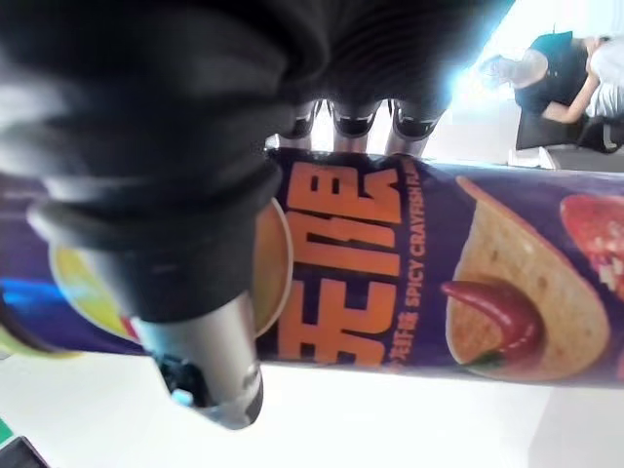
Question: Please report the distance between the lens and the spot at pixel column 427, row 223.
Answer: Roughly 8.9 centimetres

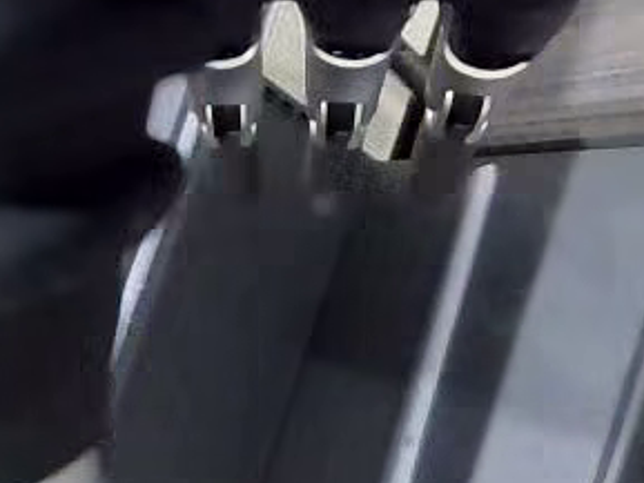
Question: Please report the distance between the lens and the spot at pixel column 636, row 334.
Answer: Roughly 52.3 centimetres

